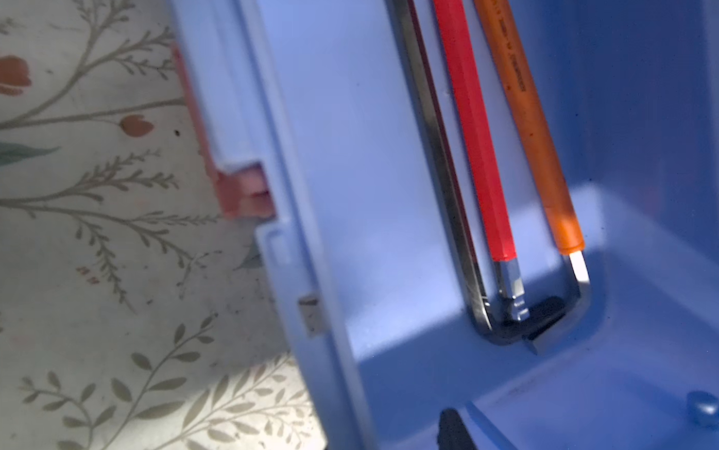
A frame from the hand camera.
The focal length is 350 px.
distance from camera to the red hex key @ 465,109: 12 cm
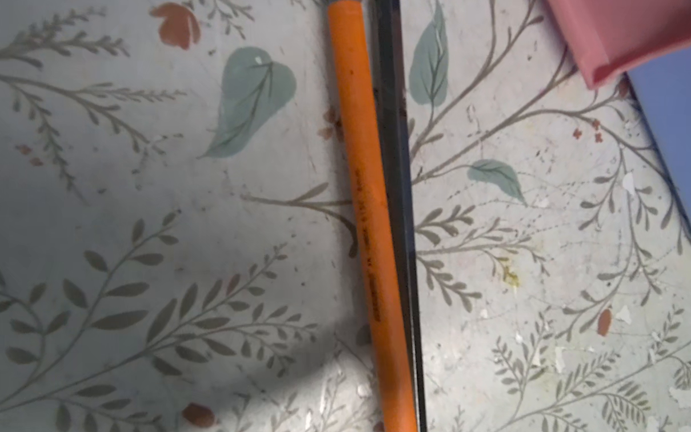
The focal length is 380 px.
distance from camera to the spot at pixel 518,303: 14 cm
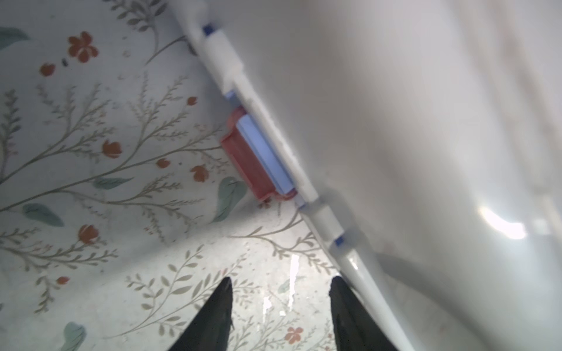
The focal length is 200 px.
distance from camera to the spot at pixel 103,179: 13 cm
